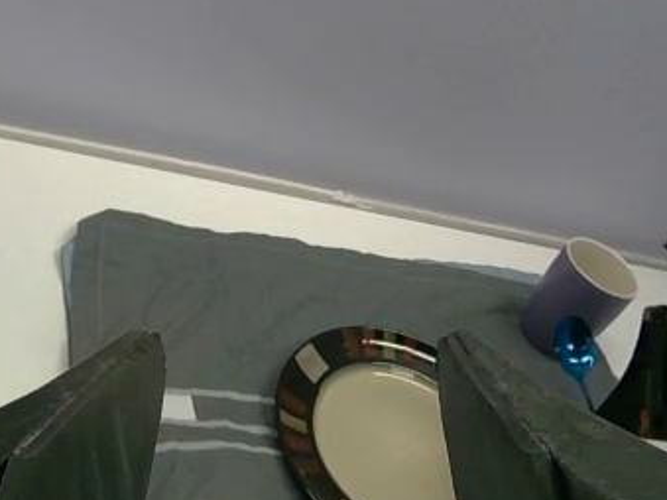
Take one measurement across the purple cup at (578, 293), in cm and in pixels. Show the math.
Actual span ≈ 12.5 cm
Edge pixels: (532, 343), (617, 253)
Apparent span = √((617 - 532)² + (343 - 253)²) = 124 px
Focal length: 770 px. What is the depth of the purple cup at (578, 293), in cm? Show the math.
Depth = focal length · actual span / apparent span = 770 · 12.5 / 124 = 77.6 cm
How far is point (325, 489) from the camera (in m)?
0.529
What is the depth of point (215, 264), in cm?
66.8
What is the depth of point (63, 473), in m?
0.095
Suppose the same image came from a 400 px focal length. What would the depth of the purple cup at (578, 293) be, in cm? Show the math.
Depth = focal length · actual span / apparent span = 400 · 12.5 / 124 = 40.3 cm
